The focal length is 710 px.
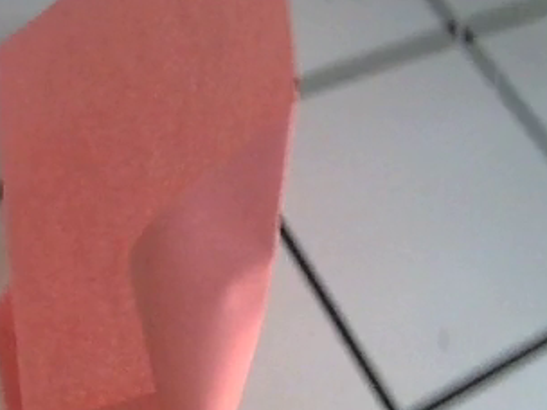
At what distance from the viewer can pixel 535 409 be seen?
0.655 ft

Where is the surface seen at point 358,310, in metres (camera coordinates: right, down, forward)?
(0.023, 0.029, 0.198)

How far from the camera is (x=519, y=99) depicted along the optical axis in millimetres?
255

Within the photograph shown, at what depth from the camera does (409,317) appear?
0.660ft

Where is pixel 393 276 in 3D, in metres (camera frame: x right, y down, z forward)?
(0.033, 0.020, 0.206)

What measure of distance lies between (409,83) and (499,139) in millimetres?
34

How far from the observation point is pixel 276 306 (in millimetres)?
191

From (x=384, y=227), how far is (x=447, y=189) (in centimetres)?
2.7

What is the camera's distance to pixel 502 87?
256 millimetres

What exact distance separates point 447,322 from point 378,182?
0.046m

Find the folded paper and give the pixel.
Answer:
(137, 202)

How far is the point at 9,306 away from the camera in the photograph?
169 millimetres

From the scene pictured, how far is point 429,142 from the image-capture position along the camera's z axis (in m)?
0.234

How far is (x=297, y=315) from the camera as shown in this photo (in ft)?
0.628
